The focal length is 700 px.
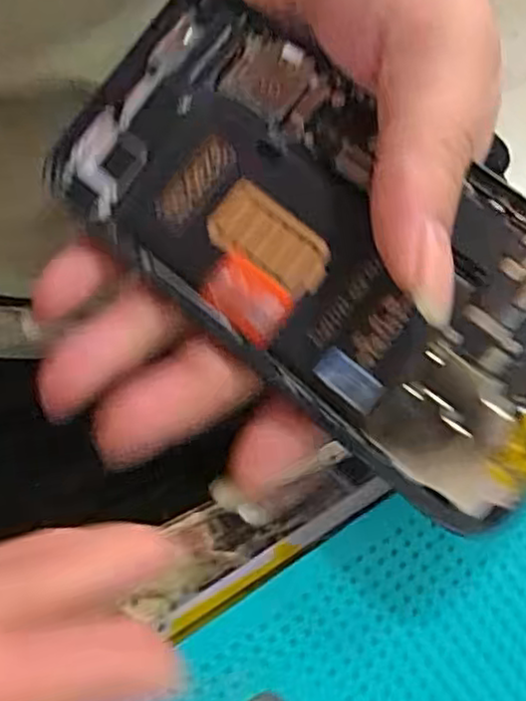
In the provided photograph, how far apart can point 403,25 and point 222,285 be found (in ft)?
0.237

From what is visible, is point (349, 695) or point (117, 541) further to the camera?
point (349, 695)

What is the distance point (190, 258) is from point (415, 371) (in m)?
0.063

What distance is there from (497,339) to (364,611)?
0.075 m

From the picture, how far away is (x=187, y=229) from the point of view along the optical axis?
0.589 ft

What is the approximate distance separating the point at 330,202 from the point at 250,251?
0.023 meters

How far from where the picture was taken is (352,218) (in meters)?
0.168

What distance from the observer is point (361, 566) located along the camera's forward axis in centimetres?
17.6

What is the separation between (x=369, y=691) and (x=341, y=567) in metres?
0.029

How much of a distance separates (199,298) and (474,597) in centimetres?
10.2

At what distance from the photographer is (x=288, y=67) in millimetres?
178

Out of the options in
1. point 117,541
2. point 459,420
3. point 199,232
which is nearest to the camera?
point 117,541

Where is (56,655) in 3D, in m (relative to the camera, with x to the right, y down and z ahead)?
(-0.031, 0.046, 0.110)

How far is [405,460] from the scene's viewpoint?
0.159 m

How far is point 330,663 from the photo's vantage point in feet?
0.557

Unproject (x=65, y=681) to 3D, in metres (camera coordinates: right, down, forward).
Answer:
(-0.029, 0.049, 0.108)

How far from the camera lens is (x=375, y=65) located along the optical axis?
0.513 feet

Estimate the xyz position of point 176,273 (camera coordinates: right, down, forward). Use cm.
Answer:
(-2.1, -1.9, 17.9)

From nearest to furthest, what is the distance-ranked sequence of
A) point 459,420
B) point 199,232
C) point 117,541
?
point 117,541
point 459,420
point 199,232

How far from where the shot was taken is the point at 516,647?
0.546 ft

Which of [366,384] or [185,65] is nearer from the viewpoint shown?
[366,384]

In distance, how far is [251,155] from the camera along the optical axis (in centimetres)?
17.6
